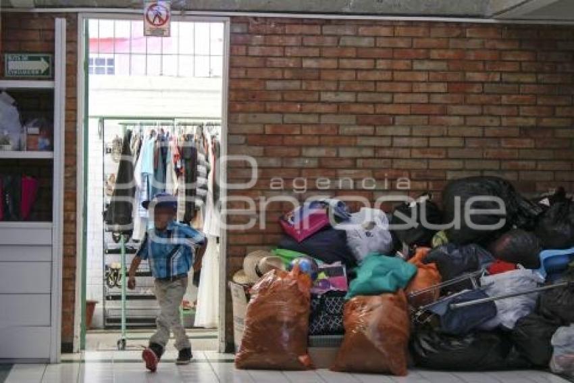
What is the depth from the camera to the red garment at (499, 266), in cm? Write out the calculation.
Edges: (486, 271), (516, 265)
True size across the line of sight ≈ 24.7 cm
Size in pixels = √((516 - 486)² + (271 - 265)²) = 31 px
Focal length ≈ 910 px
Distance = focal length × true size / size in pixels = 910 × 24.7 / 31 = 725.1 cm
